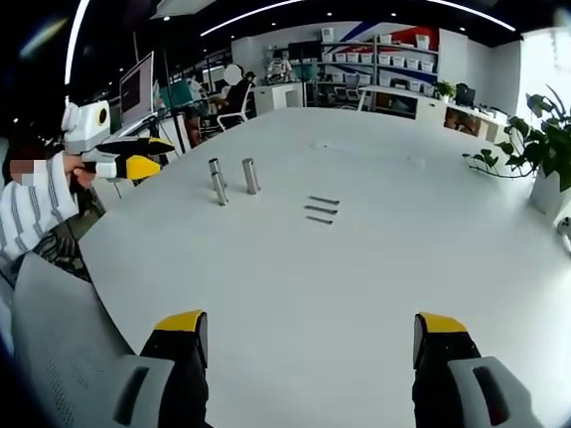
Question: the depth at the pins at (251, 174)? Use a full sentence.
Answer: The camera sees the pins at (251, 174) at a depth of 36.0 centimeters.

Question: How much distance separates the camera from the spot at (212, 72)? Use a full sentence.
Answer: In camera coordinates, the spot at (212, 72) has a depth of 467.8 centimeters.

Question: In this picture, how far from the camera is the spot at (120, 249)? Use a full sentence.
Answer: From the look of it, the spot at (120, 249) is 30.6 centimeters from the camera.

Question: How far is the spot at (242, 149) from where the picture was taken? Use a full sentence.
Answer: Relative to the camera, the spot at (242, 149) sits at a depth of 59.4 centimeters.

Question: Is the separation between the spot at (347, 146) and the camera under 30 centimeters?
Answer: no

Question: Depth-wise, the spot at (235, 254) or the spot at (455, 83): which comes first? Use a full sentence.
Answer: Of the two, the spot at (235, 254) and the spot at (455, 83), the one nearest the camera is the spot at (235, 254).

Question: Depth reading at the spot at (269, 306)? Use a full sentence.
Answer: Measured from the camera, the spot at (269, 306) is 20.5 centimeters away.

